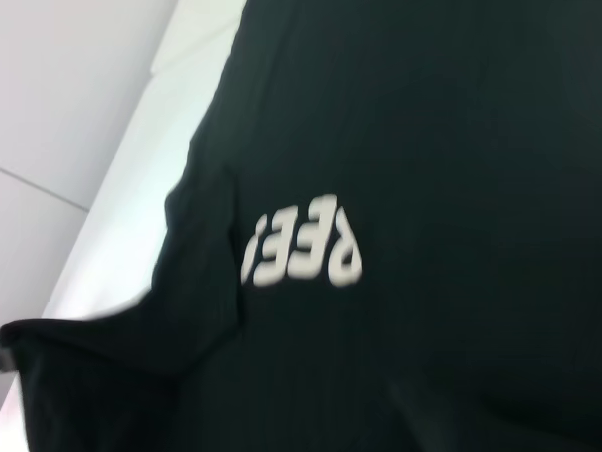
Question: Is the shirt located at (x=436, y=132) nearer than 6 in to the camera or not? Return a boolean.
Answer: False

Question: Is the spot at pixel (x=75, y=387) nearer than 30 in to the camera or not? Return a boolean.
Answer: True

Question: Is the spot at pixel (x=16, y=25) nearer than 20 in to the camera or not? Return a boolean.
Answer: False

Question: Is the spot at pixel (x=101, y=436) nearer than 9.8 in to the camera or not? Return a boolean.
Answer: False

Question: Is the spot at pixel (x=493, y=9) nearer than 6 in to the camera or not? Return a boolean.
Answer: False

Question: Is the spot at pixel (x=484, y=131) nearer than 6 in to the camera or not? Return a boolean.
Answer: False

